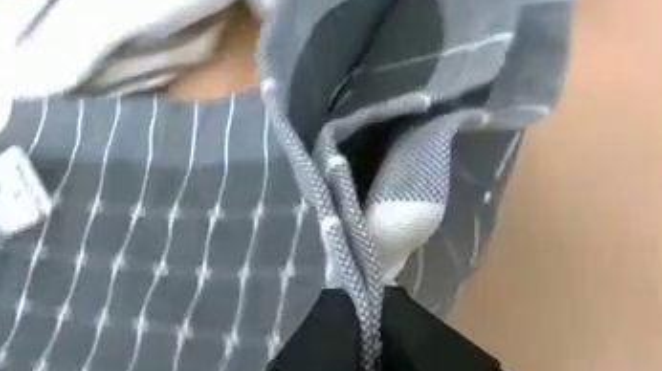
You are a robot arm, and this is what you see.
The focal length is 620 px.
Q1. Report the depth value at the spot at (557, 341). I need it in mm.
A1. 270 mm

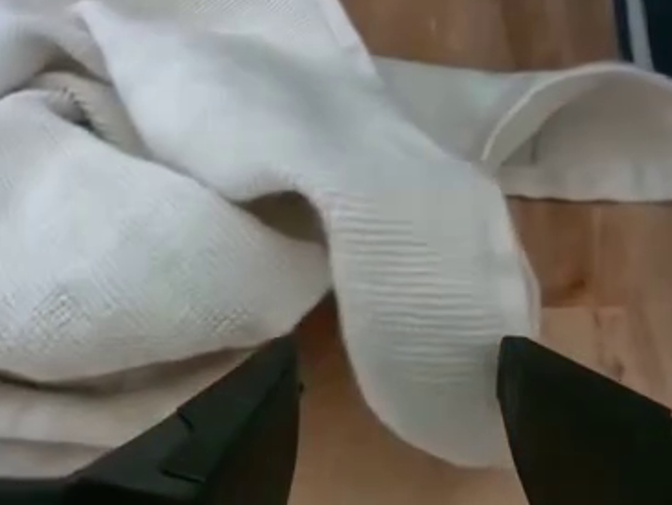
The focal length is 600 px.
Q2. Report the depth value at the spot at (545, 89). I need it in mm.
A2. 177 mm

